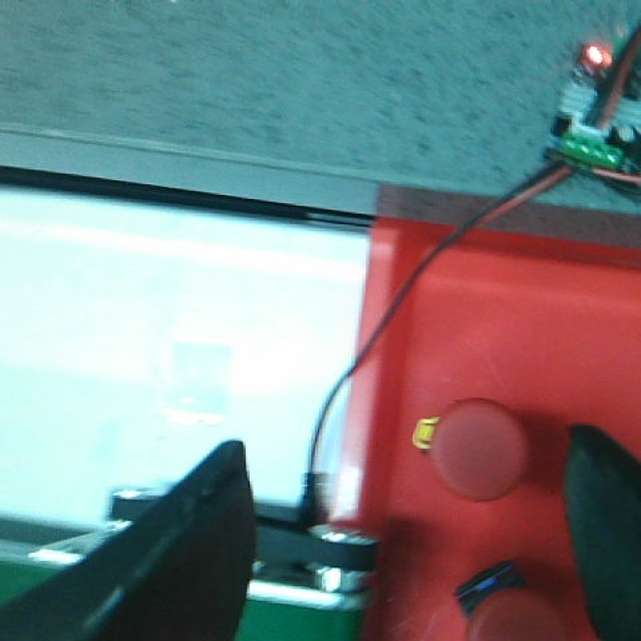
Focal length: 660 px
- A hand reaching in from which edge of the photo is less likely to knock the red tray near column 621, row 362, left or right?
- Left.
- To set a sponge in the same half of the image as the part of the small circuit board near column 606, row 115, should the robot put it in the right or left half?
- Right.
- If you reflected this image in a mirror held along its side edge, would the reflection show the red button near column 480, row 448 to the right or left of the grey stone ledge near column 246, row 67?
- Left.
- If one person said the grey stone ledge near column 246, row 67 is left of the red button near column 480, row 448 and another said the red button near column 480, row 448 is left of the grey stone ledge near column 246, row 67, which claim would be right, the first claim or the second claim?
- The first claim.
